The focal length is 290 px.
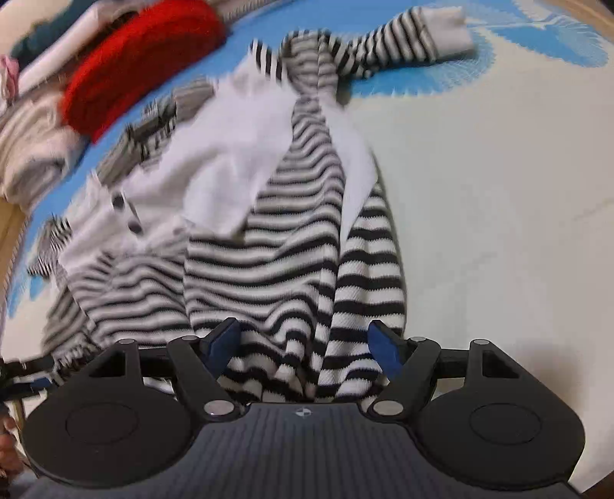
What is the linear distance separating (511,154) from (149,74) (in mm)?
886

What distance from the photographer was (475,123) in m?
0.21

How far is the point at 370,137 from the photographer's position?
0.25m

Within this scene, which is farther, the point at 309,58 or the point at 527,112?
the point at 309,58

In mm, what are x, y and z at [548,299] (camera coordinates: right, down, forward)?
(155, 26, 133)

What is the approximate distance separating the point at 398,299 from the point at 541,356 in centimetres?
10.2

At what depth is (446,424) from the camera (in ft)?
0.16

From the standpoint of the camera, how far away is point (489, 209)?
0.17 metres

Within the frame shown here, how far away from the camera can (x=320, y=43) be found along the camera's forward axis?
0.931ft

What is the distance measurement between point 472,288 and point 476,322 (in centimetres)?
2.2

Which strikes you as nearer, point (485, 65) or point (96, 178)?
point (485, 65)

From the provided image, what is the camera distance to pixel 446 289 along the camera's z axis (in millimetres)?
165

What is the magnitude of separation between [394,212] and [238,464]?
0.19 m

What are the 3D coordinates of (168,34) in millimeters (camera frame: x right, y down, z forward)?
(-369, -602, 525)

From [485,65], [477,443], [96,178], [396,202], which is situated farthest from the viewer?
[96,178]

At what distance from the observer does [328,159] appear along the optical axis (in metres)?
0.21

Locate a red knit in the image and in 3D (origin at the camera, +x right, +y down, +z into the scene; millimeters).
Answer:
[141,57], at (-460, -562, 555)

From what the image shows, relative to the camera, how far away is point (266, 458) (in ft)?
0.14
